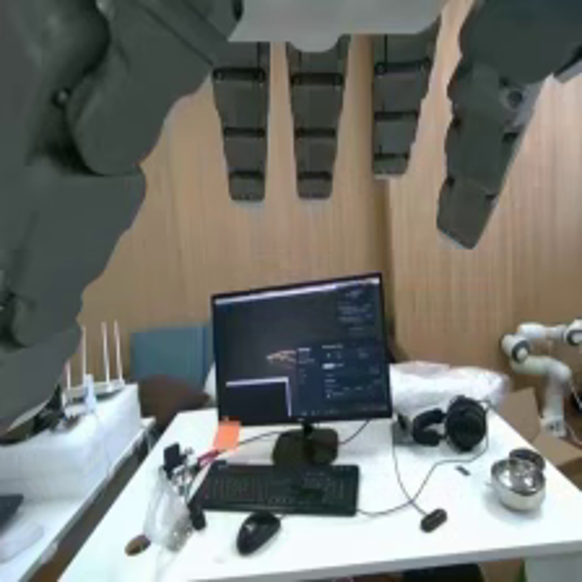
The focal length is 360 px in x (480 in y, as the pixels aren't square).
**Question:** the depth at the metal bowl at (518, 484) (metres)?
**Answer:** About 0.798 m from the camera.

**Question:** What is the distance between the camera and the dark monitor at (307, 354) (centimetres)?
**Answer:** The camera is 109.1 cm from the dark monitor at (307, 354).

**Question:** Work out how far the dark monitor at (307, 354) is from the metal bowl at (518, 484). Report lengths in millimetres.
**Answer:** Somewhere around 580 mm.

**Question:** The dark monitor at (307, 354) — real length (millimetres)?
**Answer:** 524 mm.

